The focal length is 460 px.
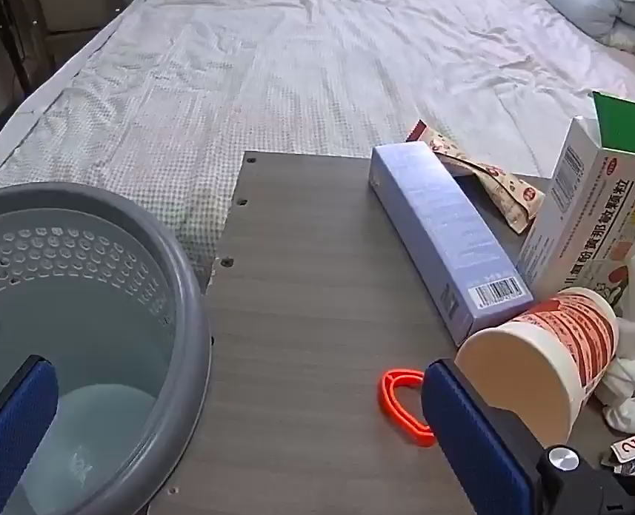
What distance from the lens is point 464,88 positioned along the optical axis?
0.647 meters

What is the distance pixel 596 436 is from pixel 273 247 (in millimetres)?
237

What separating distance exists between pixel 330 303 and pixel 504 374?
0.114m

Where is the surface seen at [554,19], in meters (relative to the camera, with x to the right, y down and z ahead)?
(0.689, -0.633, 1.014)

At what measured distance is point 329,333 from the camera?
25.5 cm

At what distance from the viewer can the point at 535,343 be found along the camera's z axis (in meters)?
0.173

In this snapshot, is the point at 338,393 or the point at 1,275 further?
the point at 1,275

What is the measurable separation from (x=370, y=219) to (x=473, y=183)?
10.1 cm

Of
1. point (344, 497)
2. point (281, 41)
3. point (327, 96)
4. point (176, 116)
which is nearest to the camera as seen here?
point (344, 497)

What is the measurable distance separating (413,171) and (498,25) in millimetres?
830

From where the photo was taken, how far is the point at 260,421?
218mm

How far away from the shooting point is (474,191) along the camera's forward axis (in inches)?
13.46

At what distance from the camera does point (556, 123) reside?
0.611 m

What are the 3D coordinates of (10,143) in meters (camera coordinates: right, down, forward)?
(-0.430, -0.161, 0.523)

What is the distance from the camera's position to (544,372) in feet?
0.556

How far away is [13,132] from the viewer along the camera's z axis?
54.2 centimetres

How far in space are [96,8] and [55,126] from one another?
2.422ft

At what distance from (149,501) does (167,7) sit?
0.982 metres

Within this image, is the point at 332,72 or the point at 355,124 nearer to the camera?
the point at 355,124

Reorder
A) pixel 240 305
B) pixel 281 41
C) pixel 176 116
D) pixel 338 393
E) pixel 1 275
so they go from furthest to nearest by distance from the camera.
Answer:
pixel 281 41 → pixel 176 116 → pixel 1 275 → pixel 240 305 → pixel 338 393

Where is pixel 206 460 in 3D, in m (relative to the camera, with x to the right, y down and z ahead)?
(-0.051, 0.100, 0.201)

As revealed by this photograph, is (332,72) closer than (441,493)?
No

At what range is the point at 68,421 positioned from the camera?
36.2 centimetres
